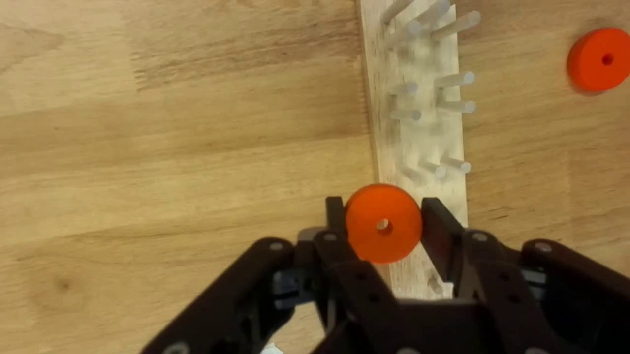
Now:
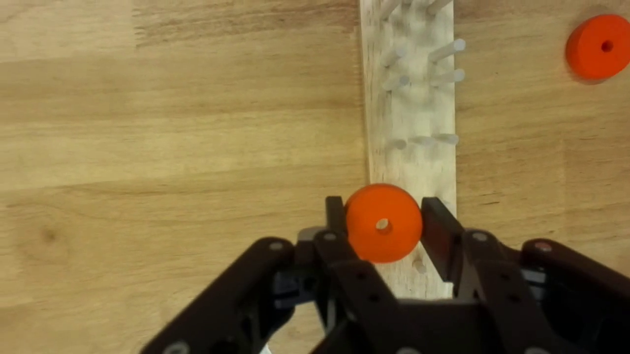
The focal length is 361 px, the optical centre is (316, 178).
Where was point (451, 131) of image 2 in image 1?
[460, 156]
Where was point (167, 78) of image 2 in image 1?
[171, 120]
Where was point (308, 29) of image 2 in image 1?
[312, 61]
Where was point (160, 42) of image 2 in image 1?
[162, 84]
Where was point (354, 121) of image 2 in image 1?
[363, 149]
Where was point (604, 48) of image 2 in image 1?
[605, 61]
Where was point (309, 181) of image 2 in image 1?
[322, 210]
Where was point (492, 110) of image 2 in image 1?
[497, 128]
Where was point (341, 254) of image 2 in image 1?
on the gripper
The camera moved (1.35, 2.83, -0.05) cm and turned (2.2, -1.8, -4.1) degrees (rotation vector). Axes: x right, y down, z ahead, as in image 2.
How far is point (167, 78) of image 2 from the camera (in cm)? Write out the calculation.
Same point in image 1: (171, 120)
Lens distortion: small
Without the rotation = (171, 120) rotated by (-2.2, 1.8, 4.1) degrees = (189, 125)
Parallax in y = 125 - 78 = 47 px
Pixels from centre = 125 - 178 = -53 px
Depth = (focal length · move down - pixels from centre · move ahead) / parallax = (361 · 2.83 - (-53) · (-0.05)) / 47 = (1021.63 - 2.65) / 47 = 1018.98 / 47 = 21.7 cm
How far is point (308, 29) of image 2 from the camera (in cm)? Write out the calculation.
Same point in image 1: (312, 61)
Lens distortion: small
Without the rotation = (312, 61) rotated by (-2.2, 1.8, 4.1) degrees = (331, 76)
Parallax in y = 76 - 29 = 47 px
Pixels from centre = 76 - 178 = -102 px
Depth = (focal length · move down - pixels from centre · move ahead) / parallax = (361 · 2.83 - (-102) · (-0.05)) / 47 = (1021.63 - 5.1) / 47 = 1016.53 / 47 = 21.6 cm
